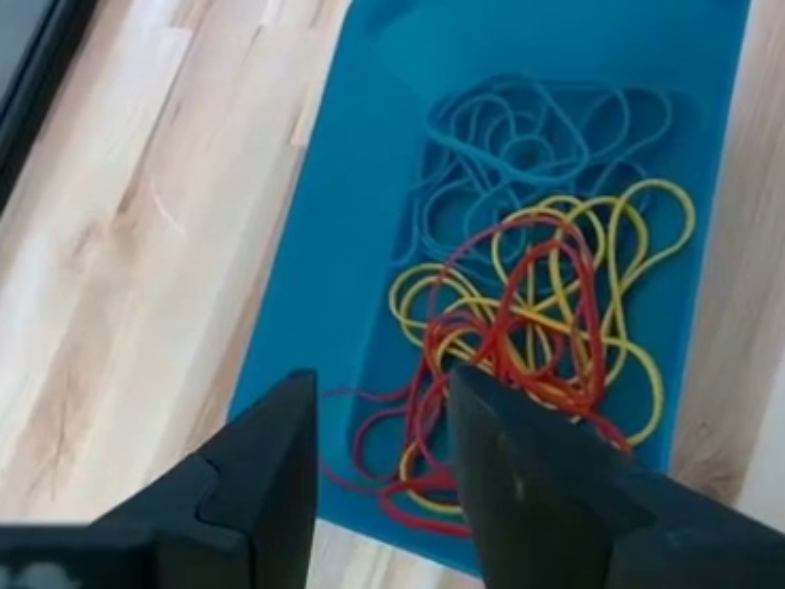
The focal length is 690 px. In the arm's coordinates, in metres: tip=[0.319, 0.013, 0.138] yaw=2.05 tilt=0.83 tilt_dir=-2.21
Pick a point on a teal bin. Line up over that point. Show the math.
Teal bin: at (622, 18)
Spot straight below the gripper: (547, 480)
Gap right in the image ~ 0.050 m
Gap up in the image ~ 0.143 m
Image right, in the arm's axes = (cos(yaw), sin(yaw)) = (cos(2.05), sin(2.05)) = (-0.461, 0.887)
Image up, in the arm's axes = (-sin(yaw), cos(yaw)) = (-0.887, -0.461)
Move = gap right * image right + gap up * image up = 0.050 * (-0.461, 0.887) + 0.143 * (-0.887, -0.461) = (-0.150, -0.022) m
New position = tip + move = (0.319, 0.013) + (-0.150, -0.022) = (0.169, -0.009) m
Distance to move = sqrt((-0.150)**2 + (-0.022)**2) = 0.152 m
Lined up to begin with (within 0.02 m)? 0.152 >= 0.02, so no
